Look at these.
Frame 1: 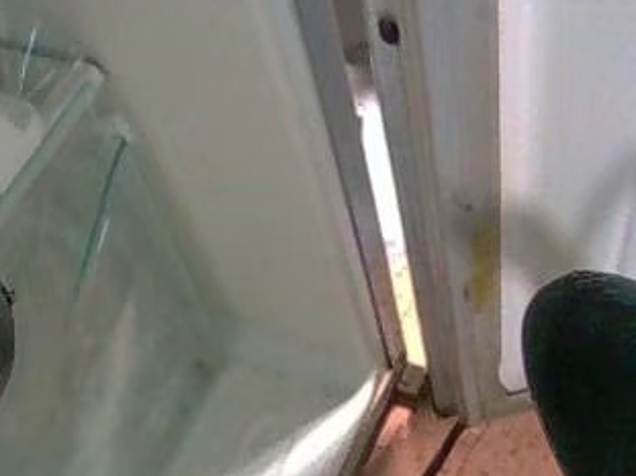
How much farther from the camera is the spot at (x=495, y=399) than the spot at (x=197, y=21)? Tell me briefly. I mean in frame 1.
18.7cm, approximately.
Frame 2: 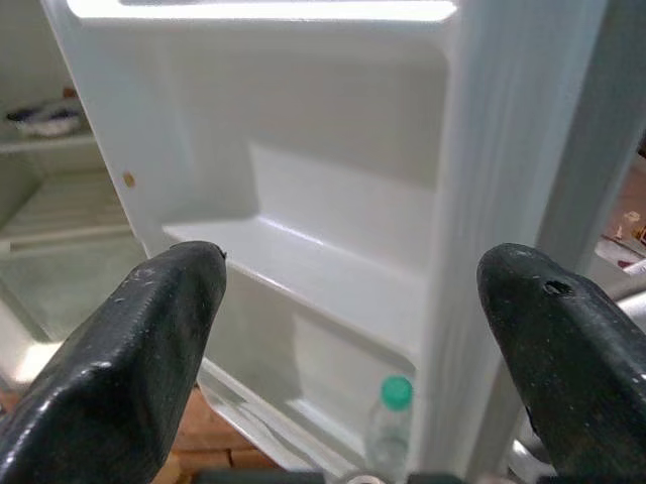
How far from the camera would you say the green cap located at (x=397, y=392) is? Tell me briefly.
Looks like 37.8cm.
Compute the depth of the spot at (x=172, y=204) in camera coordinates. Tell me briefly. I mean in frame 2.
Depth: 44.5cm.
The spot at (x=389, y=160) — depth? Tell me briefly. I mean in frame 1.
Depth: 29.3cm.
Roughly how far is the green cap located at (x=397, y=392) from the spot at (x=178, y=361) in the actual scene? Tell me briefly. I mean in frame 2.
roughly 33.9cm
